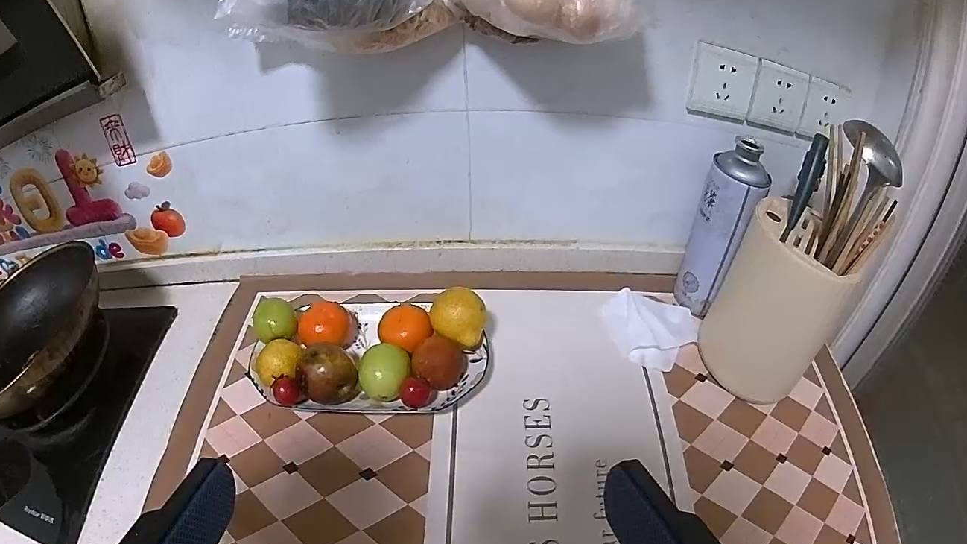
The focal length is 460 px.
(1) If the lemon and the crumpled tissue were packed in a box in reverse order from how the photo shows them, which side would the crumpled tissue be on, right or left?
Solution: left
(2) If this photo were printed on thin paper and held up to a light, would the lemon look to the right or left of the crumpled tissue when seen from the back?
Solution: right
